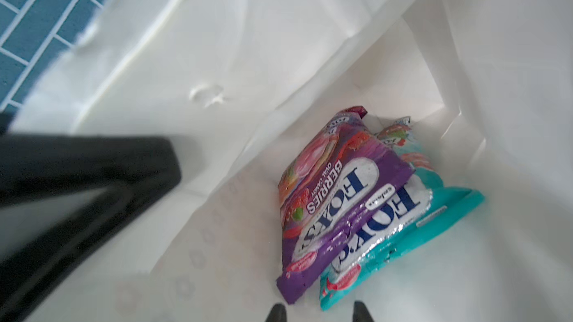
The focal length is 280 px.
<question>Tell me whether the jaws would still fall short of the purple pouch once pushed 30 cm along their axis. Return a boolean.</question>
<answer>false</answer>
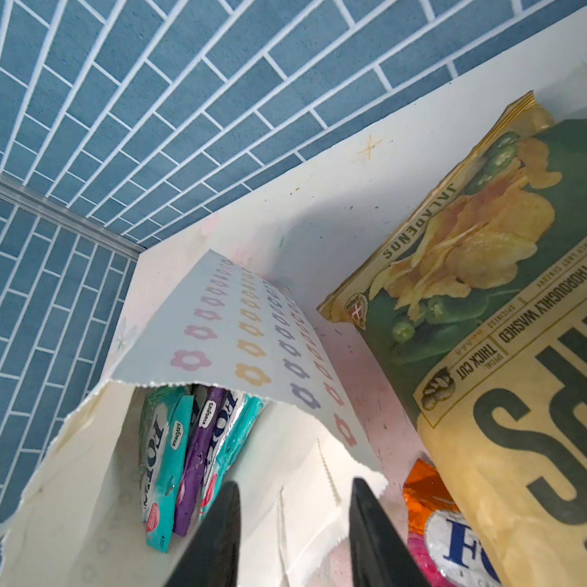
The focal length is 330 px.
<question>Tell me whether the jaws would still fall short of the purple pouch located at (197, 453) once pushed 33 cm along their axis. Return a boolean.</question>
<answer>false</answer>
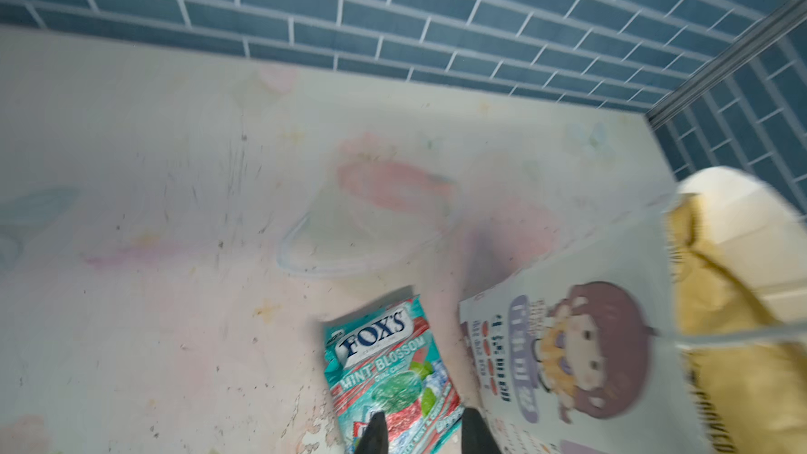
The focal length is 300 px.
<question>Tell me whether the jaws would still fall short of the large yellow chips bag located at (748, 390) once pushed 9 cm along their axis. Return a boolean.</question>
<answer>false</answer>
